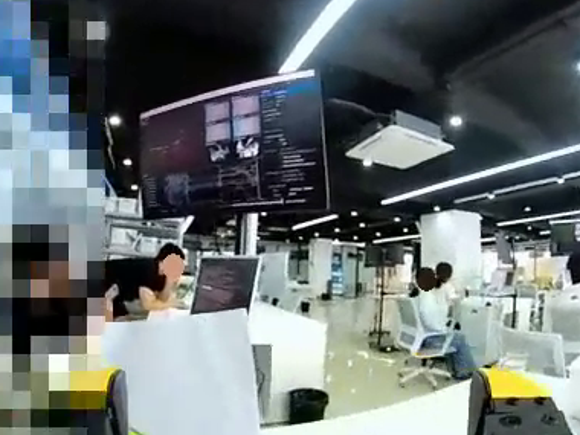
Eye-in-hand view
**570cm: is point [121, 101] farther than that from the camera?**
nope

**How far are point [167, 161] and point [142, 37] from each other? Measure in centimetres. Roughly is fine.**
about 202cm

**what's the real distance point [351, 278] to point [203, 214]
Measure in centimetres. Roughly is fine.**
about 457cm

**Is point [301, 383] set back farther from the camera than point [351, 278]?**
nope

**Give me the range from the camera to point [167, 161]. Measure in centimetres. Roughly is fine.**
about 91cm

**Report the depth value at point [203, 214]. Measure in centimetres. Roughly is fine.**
about 88cm

